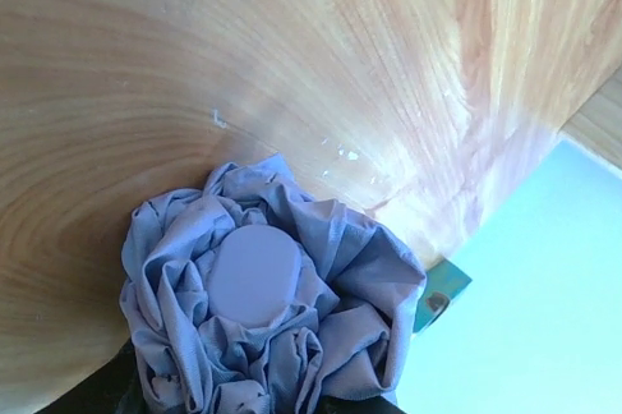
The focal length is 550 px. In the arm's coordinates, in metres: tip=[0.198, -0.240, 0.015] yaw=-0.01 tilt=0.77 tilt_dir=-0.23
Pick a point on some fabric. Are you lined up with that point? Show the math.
Fabric: pixel (235, 380)
Where the gripper would land if lowered straight down: (191, 287)
Error right in the picture ≈ -0.020 m, after correcting for the viewing angle (in raw pixels, the point is right of the landing spot)
Error up in the picture ≈ 0.048 m, after correcting for the viewing angle (in raw pixels, the point is below the landing spot)
Picture right, in the arm's axes = (cos(yaw), sin(yaw)) = (cos(-0.01), sin(-0.01)) = (1.000, -0.010)
Picture up, in the arm's axes = (-sin(yaw), cos(yaw)) = (0.010, 1.000)
Move = error right · picture right + error up · picture up = -0.020 · (1.000, -0.010) + 0.048 · (0.010, 1.000) = (-0.020, 0.048) m
New position = tip + move = (0.198, -0.240) + (-0.020, 0.048) = (0.178, -0.192) m
Distance to move = √((-0.020)² + 0.048²) = 0.052 m
Lined up (within 0.02 m)? 0.052 ≥ 0.02, so no
